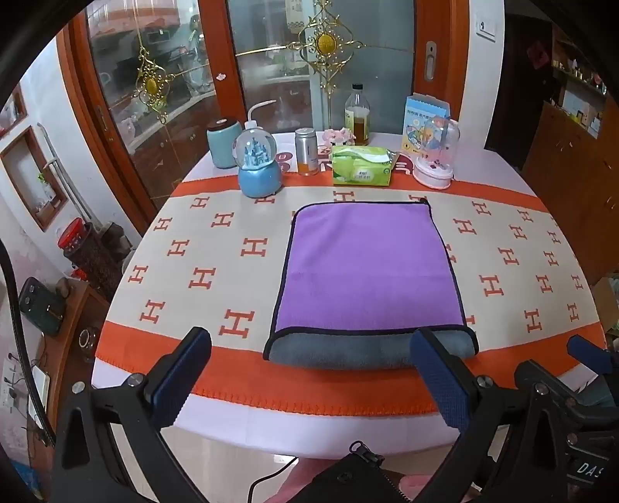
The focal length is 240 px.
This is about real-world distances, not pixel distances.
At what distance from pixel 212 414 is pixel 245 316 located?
158 millimetres

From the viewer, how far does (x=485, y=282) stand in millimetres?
345

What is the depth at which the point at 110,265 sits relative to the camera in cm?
112.3

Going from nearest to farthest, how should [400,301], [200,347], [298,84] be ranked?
[200,347] → [400,301] → [298,84]

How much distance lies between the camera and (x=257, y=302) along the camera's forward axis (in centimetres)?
36.2

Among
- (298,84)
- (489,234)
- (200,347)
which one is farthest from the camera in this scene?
(298,84)

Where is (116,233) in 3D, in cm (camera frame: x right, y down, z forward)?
(-126.1, -18.6, 118.9)

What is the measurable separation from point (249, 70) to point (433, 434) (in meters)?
1.046

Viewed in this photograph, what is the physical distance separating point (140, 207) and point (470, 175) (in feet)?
5.188

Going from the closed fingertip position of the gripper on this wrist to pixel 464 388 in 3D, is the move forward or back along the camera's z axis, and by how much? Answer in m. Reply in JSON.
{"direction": "back", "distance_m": 0.068}

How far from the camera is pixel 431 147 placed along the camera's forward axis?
45.5cm

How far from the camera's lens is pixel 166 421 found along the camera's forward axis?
62mm

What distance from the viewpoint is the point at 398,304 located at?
0.335m

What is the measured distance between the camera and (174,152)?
91.8 cm

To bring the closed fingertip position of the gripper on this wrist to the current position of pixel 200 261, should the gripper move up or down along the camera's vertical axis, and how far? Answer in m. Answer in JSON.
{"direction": "up", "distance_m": 0.035}

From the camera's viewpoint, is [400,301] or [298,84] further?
[298,84]

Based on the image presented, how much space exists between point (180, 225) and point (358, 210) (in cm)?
40.0

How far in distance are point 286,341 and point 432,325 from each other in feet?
0.677

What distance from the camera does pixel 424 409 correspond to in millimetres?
239

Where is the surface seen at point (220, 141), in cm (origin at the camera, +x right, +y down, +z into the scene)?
(-24.2, -33.5, 56.7)

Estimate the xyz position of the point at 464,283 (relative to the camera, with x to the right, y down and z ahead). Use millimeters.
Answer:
(271, 36, 350)

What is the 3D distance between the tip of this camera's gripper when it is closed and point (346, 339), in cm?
19.0

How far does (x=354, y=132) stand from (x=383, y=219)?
355 millimetres

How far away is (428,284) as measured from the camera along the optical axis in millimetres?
352

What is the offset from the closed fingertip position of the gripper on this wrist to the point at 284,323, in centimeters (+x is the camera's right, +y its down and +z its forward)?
(-3.3, 5.3, 20.0)

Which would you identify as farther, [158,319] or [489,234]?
[489,234]

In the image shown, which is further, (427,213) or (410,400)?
(427,213)
